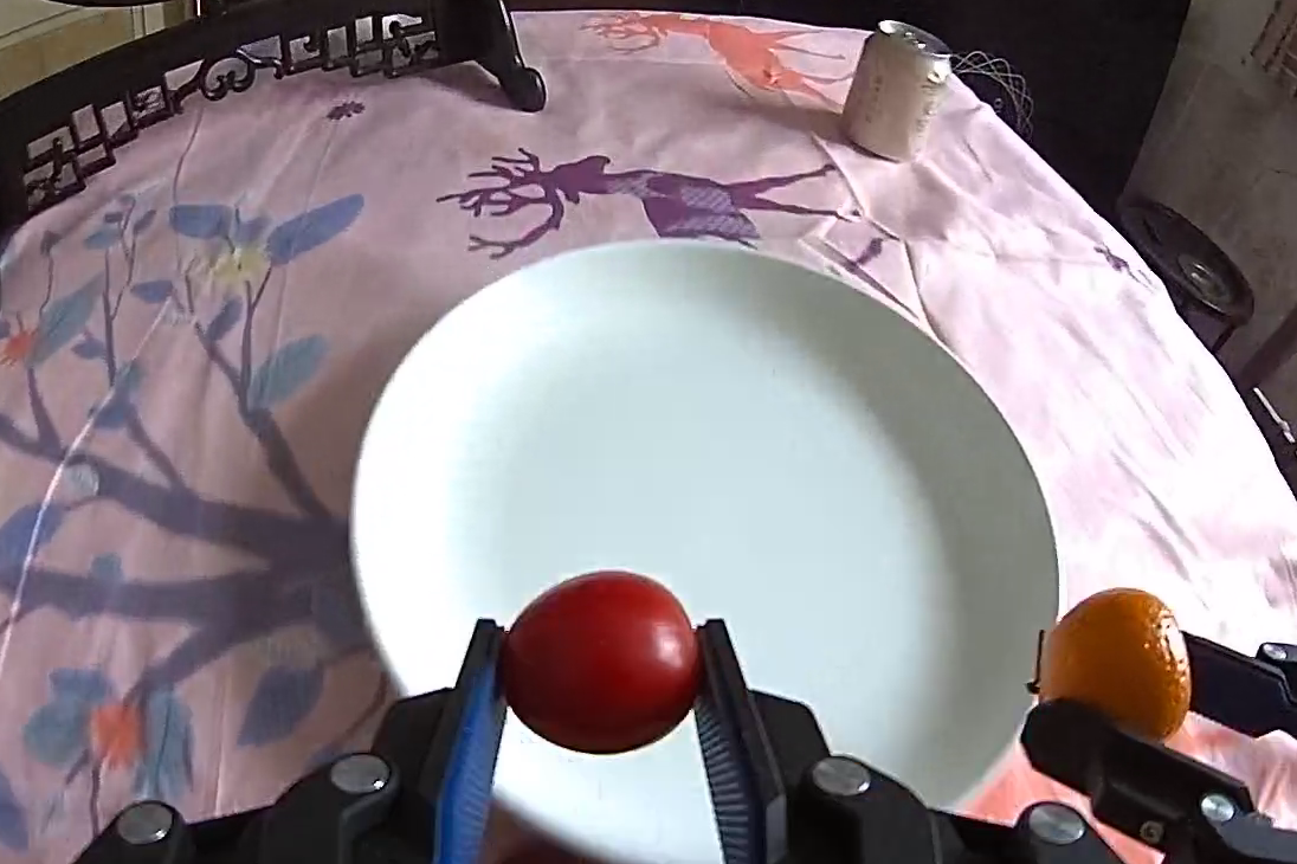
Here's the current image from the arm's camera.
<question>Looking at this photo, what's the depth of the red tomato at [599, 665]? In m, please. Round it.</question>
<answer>0.10 meters.</answer>
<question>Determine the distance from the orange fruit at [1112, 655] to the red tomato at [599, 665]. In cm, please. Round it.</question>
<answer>10 centimeters.</answer>
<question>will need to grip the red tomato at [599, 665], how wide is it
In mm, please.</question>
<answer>31 millimeters.</answer>
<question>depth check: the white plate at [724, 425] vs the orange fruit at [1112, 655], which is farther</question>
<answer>The white plate.</answer>
